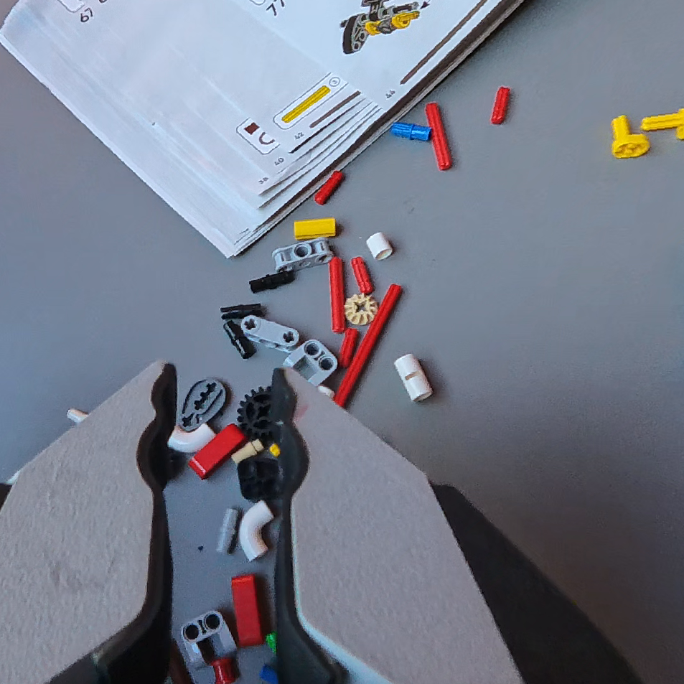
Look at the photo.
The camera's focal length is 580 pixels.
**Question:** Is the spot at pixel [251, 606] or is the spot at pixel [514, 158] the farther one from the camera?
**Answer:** the spot at pixel [514, 158]

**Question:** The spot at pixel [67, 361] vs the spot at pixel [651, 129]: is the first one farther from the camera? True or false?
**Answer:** false

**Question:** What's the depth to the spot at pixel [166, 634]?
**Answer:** ~71 mm

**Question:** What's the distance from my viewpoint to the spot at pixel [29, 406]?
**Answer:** ~217 mm

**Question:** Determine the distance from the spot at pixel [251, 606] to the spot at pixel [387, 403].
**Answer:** ~88 mm

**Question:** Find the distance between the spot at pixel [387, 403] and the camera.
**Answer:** ~221 mm

